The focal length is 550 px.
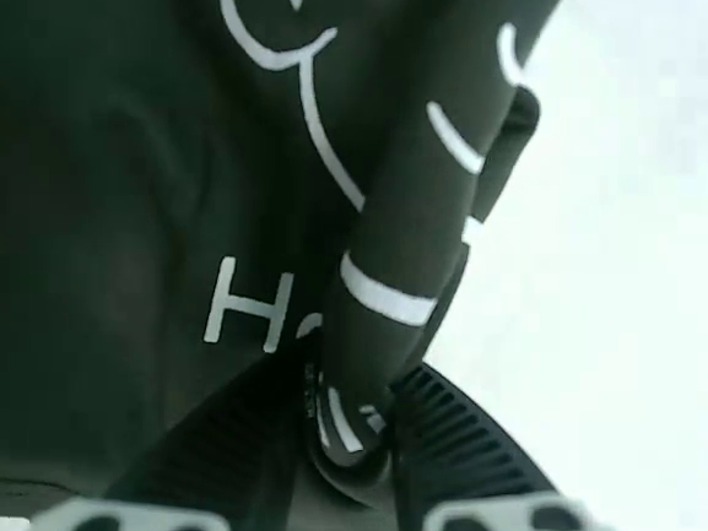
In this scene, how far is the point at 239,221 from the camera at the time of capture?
13.7 centimetres

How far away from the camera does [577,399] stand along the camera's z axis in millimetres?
166

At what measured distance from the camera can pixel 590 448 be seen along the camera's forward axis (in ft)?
0.569

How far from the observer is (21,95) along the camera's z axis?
128mm

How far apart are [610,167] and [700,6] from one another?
0.130 feet

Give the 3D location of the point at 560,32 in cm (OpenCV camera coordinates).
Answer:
(4.8, -5.4, 12.7)

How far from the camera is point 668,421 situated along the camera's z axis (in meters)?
0.168

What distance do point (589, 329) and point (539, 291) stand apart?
0.065 feet

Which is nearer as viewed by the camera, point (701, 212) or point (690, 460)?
point (701, 212)

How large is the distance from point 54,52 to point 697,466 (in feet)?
0.707

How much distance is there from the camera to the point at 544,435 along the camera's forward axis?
0.172 meters

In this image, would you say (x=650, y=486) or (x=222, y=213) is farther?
(x=650, y=486)

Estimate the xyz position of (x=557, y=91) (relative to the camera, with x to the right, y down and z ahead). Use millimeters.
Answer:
(49, -42, 132)

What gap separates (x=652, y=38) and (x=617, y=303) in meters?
0.069

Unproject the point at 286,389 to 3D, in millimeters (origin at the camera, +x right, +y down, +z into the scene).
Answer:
(-14, 25, 112)

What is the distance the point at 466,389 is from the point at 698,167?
0.284ft

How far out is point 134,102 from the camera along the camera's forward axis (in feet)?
0.427

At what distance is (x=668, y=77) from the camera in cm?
13.0

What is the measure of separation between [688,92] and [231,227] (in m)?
0.115

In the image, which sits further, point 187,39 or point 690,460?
point 690,460

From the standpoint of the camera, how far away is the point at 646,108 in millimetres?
133
